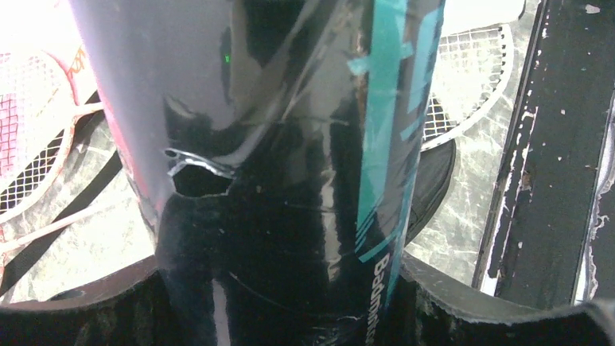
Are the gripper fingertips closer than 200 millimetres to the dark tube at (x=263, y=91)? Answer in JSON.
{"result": true}
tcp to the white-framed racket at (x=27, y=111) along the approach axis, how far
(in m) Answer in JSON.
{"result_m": 0.216}
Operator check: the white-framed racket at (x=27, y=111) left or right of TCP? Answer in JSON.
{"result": "left"}
